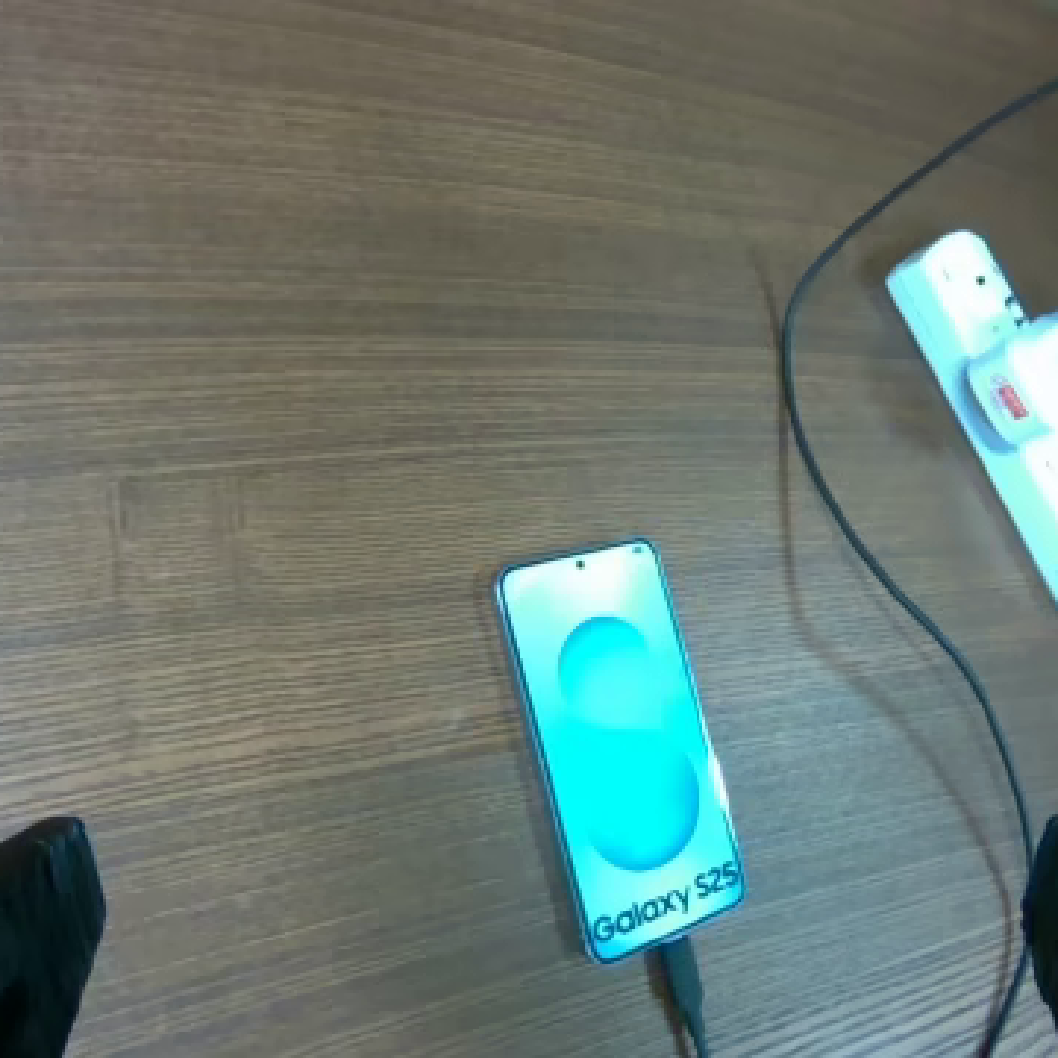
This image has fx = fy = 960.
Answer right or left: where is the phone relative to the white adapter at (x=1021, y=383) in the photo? left
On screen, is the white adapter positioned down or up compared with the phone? up
